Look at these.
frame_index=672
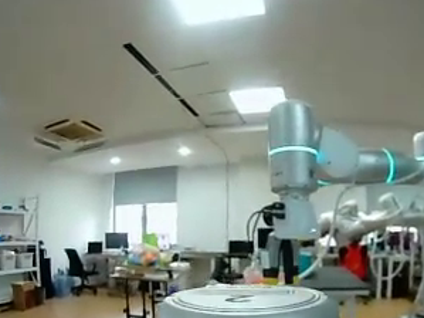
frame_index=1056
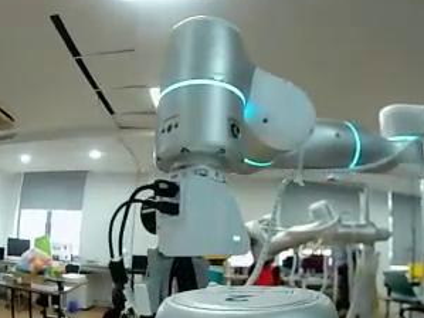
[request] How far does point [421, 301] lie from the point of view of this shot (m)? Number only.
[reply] 1.49
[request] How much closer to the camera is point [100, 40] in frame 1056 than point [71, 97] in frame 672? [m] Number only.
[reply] 0.90
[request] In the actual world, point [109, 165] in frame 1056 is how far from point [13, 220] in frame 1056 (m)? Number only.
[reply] 2.15
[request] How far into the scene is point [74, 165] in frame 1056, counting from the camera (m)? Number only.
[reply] 4.83
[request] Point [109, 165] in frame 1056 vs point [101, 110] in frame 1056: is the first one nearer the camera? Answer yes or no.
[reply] no
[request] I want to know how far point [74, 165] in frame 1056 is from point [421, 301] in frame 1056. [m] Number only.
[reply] 5.13
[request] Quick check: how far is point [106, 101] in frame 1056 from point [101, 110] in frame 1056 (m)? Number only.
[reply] 0.21
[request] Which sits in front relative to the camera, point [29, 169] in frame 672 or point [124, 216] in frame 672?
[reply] point [29, 169] in frame 672
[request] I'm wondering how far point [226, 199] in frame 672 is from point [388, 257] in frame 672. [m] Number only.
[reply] 2.83
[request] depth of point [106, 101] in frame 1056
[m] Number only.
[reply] 3.31
